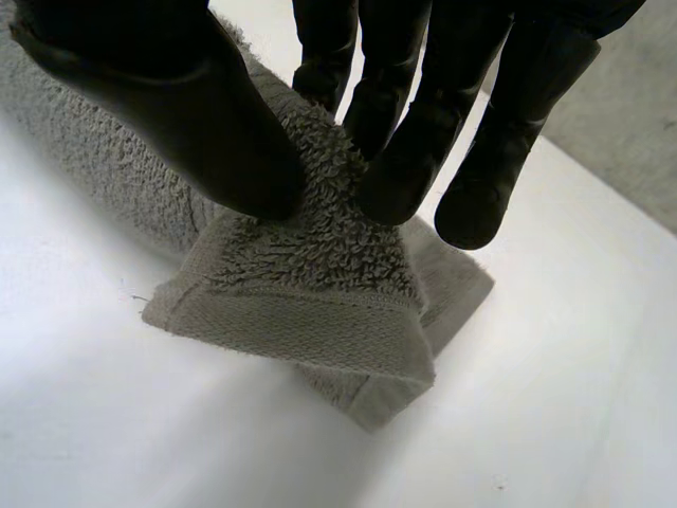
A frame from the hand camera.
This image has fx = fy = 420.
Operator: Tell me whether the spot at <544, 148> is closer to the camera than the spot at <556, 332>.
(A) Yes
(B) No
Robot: B
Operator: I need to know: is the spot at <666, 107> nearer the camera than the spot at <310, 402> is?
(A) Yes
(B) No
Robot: B
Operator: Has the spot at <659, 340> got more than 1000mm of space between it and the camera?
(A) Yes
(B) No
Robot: B
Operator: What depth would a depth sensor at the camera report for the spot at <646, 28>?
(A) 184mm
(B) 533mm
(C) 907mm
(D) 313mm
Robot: B
